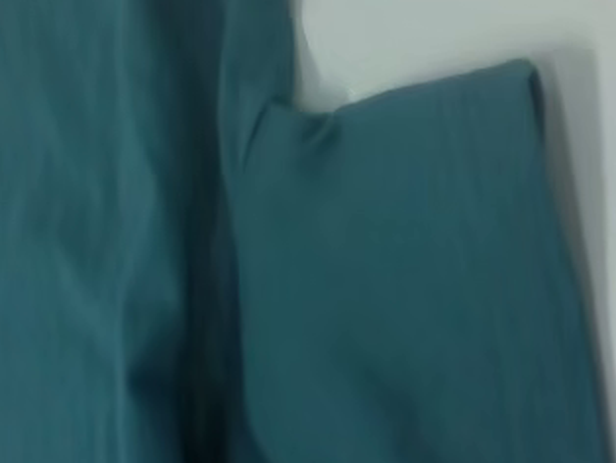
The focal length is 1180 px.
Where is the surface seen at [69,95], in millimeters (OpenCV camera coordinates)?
(-74, -43, 370)

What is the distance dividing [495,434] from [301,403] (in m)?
0.053

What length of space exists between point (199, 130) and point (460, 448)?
115mm

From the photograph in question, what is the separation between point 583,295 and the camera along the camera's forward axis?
0.792 feet

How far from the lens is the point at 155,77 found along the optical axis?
32.6 cm

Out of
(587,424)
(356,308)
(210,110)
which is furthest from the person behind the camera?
(210,110)

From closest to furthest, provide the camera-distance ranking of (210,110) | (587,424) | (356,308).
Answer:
(587,424), (356,308), (210,110)

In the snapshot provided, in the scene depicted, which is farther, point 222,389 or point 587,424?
point 222,389

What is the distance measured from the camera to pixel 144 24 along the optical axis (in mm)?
333

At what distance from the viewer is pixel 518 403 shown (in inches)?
9.56

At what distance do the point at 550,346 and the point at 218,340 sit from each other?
0.300 ft

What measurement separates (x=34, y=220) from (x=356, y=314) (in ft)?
0.455

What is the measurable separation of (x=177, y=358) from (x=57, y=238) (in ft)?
0.268

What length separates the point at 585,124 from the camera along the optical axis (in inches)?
9.76

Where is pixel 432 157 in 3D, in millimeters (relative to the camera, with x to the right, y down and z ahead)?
(28, -16, 267)

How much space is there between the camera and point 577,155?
24.8 cm

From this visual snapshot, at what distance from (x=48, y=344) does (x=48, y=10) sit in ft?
0.364

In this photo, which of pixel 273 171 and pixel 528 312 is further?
pixel 273 171

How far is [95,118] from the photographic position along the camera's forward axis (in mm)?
359

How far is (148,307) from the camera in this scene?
29.9cm

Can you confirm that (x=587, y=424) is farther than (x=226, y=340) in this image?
No

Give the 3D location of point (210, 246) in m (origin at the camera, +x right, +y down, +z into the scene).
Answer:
(-0.025, 0.004, 0.305)

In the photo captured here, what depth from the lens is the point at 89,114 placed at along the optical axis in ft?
1.183
